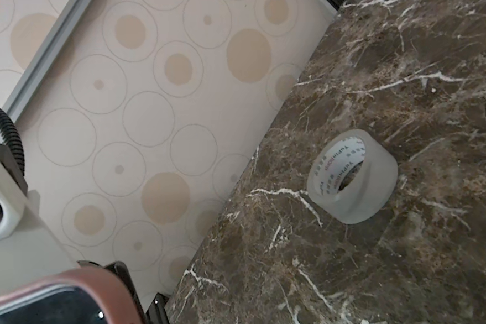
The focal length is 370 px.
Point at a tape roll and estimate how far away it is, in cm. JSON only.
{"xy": [356, 179], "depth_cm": 40.2}
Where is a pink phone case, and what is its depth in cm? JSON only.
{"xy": [127, 322], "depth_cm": 10.3}
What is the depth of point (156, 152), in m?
0.77
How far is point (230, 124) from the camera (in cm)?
81.0
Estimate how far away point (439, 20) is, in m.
0.49
